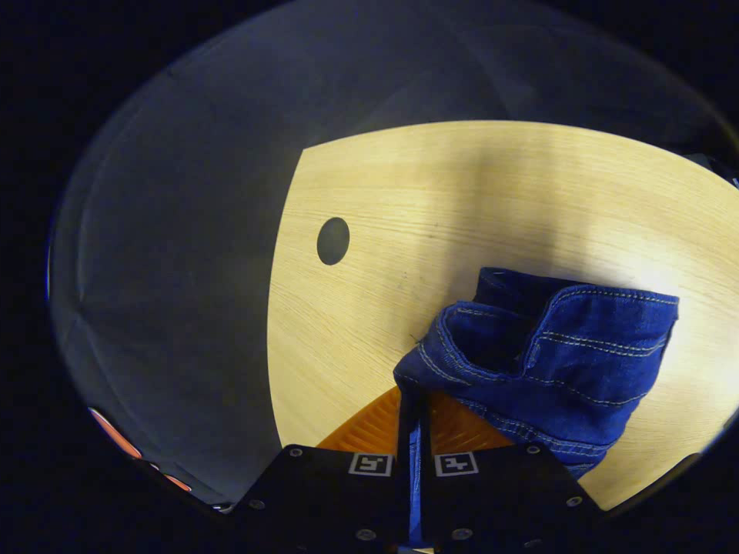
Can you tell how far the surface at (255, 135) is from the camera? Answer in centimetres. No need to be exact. 27 cm
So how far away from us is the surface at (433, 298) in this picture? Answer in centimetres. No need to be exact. 18 cm
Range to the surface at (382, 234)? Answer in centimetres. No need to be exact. 22 cm
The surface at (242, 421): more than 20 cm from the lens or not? yes
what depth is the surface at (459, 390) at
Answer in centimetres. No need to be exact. 12 cm
